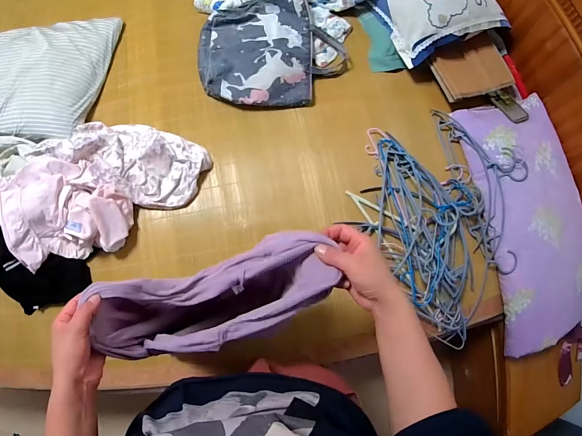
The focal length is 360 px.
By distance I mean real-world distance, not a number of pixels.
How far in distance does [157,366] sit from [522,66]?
1337mm

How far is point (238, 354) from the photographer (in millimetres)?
748

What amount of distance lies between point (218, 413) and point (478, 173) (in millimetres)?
808

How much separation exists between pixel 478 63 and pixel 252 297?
0.899 metres

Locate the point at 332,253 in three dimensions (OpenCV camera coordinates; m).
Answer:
(0.053, 0.044, 0.451)

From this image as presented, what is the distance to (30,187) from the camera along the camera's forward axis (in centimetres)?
67.1

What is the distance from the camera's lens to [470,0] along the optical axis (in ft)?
2.533

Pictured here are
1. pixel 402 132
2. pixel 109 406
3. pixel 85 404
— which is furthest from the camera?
pixel 402 132

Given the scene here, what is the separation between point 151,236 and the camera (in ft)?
2.526

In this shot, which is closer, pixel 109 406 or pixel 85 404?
pixel 85 404

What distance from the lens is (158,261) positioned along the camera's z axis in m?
0.755

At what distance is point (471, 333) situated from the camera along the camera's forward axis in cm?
105.9

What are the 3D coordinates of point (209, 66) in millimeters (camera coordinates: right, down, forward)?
(-195, -384, 832)

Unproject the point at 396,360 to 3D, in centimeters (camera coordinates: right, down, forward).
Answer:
(13.4, 17.2, 40.2)

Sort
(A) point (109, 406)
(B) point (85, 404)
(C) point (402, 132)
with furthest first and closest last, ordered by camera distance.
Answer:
1. (C) point (402, 132)
2. (A) point (109, 406)
3. (B) point (85, 404)

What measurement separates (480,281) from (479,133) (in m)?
0.377

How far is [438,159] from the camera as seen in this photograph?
872 millimetres

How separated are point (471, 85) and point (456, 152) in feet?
0.691

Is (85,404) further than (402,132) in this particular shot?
No

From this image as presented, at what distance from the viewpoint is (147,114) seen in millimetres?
834

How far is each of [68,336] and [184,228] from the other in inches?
18.69

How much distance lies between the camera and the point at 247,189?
820 millimetres
